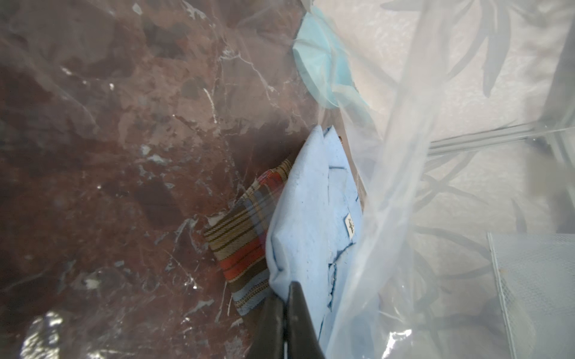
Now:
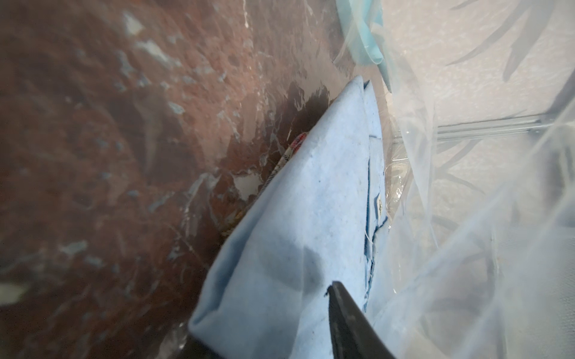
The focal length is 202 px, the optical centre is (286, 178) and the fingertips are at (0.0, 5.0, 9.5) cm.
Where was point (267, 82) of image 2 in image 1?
[233, 151]
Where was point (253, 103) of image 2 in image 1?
[222, 168]
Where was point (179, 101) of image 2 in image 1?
[170, 181]
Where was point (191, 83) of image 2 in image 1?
[178, 169]
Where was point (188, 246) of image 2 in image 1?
[177, 263]
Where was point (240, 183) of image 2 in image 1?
[213, 221]
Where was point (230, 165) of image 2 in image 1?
[205, 211]
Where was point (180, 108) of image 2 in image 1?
[171, 185]
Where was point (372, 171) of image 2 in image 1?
[333, 195]
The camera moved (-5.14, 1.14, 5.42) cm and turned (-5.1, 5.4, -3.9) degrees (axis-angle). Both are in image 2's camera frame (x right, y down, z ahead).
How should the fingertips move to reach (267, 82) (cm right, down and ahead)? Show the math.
In image 1: (233, 151)
Lens distortion: small
With the camera's turn undone = (233, 151) rotated by (5.1, -5.4, 3.9) degrees = (214, 127)
Parallax in x = 214 - 267 = -53 px
Pixels from centre = 214 - 286 = -72 px
Depth = (focal length * move right - pixels from centre * move ahead) / parallax = (202 * (-5.14) - (-72) * 5.42) / (-53) = (-1038.28 - (-390.24)) / (-53) = -648.04 / (-53) = 12.2 cm
Right of the camera ~ -1.1 cm
Down from the camera ~ -5.5 cm
From the fingertips = (right, down, depth) - fingertips = (-1.1, -5.5, 12.2) - (0.0, 5.0, 9.5) = (-1.1, -10.5, 2.7) cm
Would closing now pinch that exact spot? no
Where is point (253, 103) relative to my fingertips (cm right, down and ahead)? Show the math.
In image 1: (222, 168)
Lens distortion: small
With the camera's turn undone = (222, 168) rotated by (5.1, -5.4, 3.9) degrees = (201, 144)
Parallax in x = 201 - 253 = -52 px
Pixels from centre = 201 - 286 = -85 px
Depth = (focal length * move right - pixels from centre * move ahead) / parallax = (202 * (-5.14) - (-85) * 5.42) / (-52) = (-1038.28 - (-460.7)) / (-52) = -577.58 / (-52) = 11.1 cm
Right of the camera ~ -1.8 cm
Down from the camera ~ -3.9 cm
From the fingertips = (right, down, depth) - fingertips = (-1.8, -3.9, 11.1) - (0.0, 5.0, 9.5) = (-1.8, -8.9, 1.6) cm
Would closing now pinch that exact spot? no
